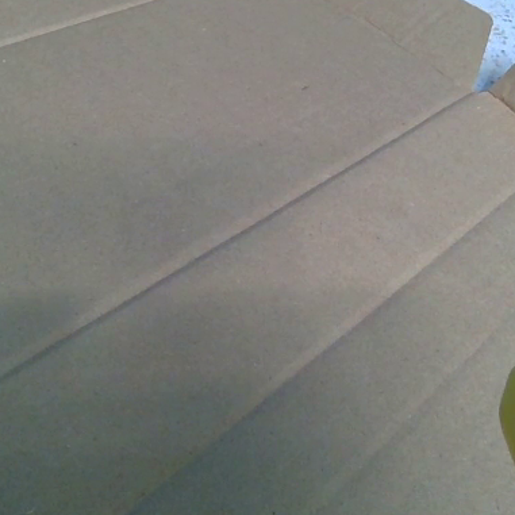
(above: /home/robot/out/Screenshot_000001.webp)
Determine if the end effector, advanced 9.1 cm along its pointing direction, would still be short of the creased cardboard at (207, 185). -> yes
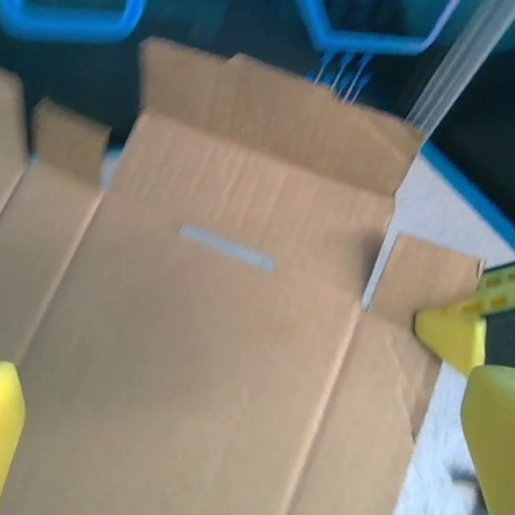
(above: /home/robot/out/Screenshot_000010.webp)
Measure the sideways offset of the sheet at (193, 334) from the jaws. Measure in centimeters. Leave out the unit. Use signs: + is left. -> 2.5
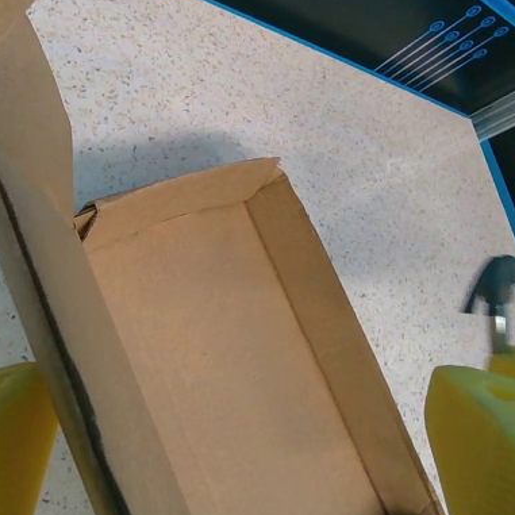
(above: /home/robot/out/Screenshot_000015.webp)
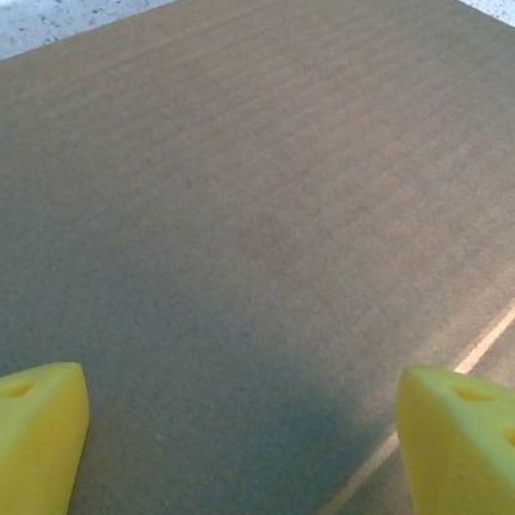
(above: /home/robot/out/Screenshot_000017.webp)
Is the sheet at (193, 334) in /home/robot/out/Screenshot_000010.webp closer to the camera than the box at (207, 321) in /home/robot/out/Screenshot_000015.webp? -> yes
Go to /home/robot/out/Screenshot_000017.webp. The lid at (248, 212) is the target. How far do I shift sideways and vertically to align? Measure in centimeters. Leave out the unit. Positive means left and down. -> -0.1, -0.9
